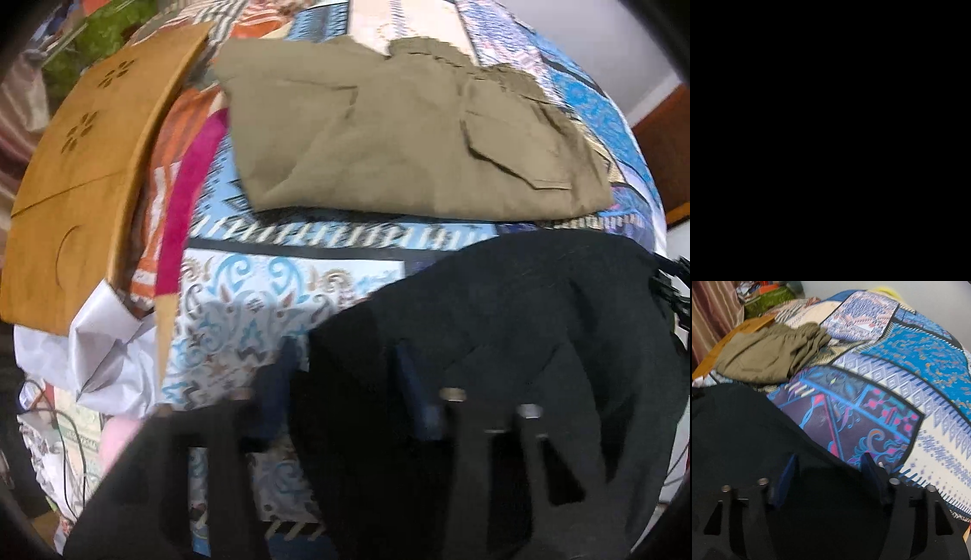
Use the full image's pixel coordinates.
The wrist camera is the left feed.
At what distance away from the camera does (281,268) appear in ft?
0.468

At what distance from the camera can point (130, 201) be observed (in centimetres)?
18.5

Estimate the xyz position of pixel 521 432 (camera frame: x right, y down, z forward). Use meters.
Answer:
(0.049, 0.043, 0.053)

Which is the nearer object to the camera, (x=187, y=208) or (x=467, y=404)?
(x=467, y=404)

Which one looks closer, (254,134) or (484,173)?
(254,134)

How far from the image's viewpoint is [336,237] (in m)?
0.152

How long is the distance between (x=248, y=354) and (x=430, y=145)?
0.156m

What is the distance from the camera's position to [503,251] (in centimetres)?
14.5

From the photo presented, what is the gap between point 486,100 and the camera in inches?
6.35

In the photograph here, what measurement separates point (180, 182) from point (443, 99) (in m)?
0.197

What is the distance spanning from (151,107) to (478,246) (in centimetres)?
36.6

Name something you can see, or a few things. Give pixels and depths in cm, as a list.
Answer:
- patchwork bedspread [276, 280]: 13.9 cm

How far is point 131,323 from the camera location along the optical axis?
0.148m

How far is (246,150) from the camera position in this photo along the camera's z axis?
12.9 centimetres

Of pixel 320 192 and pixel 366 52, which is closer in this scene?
pixel 320 192

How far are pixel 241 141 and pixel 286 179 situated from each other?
0.039 m

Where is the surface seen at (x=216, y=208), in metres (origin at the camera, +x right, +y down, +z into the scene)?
(-0.081, -0.044, 0.148)

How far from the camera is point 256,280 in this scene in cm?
13.8
